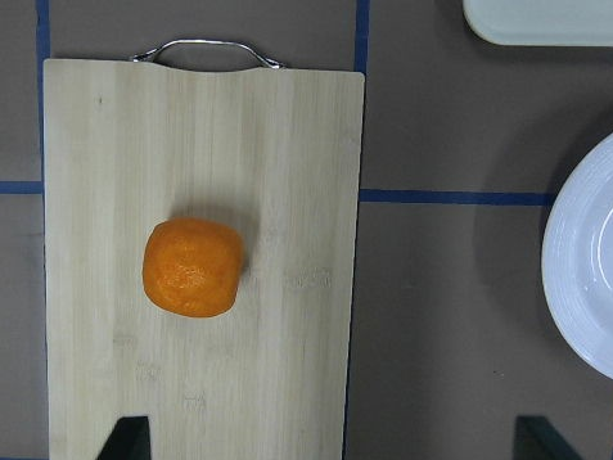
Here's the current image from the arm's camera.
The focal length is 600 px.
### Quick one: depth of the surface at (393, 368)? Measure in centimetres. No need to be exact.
50 centimetres

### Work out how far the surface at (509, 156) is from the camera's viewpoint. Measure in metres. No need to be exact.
0.48 metres

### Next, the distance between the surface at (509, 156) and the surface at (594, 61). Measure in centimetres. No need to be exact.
10 centimetres

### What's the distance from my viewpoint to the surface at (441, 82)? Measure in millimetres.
464 millimetres

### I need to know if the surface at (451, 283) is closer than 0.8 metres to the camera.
yes

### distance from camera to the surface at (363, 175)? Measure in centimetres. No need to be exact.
47 centimetres

